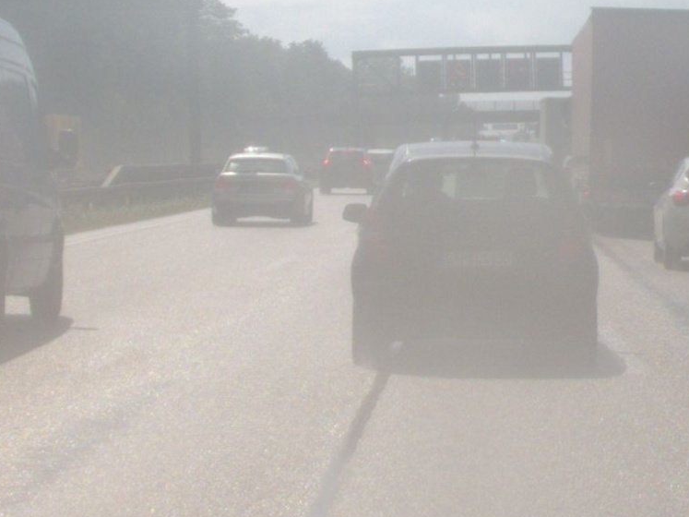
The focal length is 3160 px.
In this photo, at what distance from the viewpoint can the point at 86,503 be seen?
13.5m

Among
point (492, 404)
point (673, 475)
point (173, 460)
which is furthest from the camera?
point (492, 404)

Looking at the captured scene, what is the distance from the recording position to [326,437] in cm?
1664

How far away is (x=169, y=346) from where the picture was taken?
79.8 ft

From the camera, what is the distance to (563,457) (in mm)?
15556

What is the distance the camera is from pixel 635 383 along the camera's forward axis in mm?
20414

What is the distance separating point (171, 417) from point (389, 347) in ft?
13.0

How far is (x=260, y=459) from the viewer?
50.7 feet

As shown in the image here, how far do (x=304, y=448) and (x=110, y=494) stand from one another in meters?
2.12

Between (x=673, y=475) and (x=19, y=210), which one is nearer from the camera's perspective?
(x=673, y=475)

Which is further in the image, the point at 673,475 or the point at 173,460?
the point at 173,460

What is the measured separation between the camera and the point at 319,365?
2214 centimetres

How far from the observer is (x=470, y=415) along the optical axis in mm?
18031

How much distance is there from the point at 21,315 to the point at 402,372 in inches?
177

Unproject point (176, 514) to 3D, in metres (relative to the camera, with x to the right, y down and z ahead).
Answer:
(-0.69, 1.05, 13.11)

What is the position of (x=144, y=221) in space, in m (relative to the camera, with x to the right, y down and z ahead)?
(-4.02, -0.74, 63.76)

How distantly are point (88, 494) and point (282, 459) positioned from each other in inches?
60.6

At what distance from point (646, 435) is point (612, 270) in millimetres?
4692

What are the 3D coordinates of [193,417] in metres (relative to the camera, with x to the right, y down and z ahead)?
(-0.86, 0.90, 18.05)

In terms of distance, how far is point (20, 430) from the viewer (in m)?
17.1

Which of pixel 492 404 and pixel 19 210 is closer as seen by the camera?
pixel 492 404

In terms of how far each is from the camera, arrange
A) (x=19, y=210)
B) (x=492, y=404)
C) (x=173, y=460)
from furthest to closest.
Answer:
(x=19, y=210) > (x=492, y=404) > (x=173, y=460)

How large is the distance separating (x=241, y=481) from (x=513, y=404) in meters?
4.64
